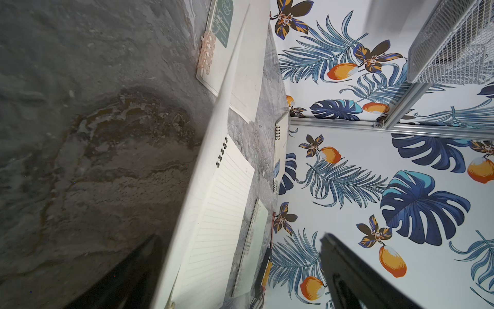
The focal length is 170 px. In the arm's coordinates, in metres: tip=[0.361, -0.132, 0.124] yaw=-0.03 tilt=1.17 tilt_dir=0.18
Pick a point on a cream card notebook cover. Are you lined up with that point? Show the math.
Cream card notebook cover: pixel (227, 12)
Spot straight below the gripper: (115, 198)
Gap right in the image ≈ 0.183 m
Gap up in the image ≈ 0.181 m
Image right, in the arm's axes = (cos(yaw), sin(yaw)) = (cos(-0.03), sin(-0.03)) = (1.000, -0.030)
Image up, in the arm's axes = (-sin(yaw), cos(yaw)) = (0.030, 1.000)
Move = gap right × image right + gap up × image up = 0.183 × (1.000, -0.030) + 0.181 × (0.030, 1.000) = (0.188, 0.176) m
Goal = tip + move = (0.361, -0.132) + (0.188, 0.176) = (0.549, 0.044) m
Distance to move = √(0.188² + 0.176²) = 0.258 m
Lined up (within 0.02 m)? 0.258 ≥ 0.02, so no
